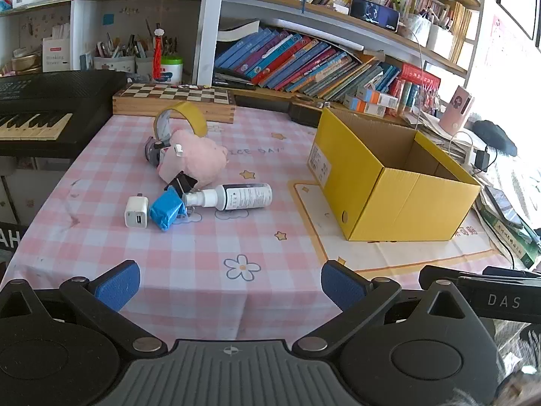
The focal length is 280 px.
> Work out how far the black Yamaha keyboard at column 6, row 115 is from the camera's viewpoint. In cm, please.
Depth: 52.6 cm.
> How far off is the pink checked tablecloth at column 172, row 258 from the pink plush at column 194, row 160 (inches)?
About 5.3 in.
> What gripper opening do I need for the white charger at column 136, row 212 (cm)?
Probably around 2.9 cm.
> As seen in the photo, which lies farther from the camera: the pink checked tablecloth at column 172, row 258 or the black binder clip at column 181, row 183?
I think the black binder clip.
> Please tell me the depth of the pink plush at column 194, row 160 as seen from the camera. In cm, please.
Depth: 36.6 cm.
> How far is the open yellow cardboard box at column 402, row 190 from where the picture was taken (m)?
0.313 m, roughly.
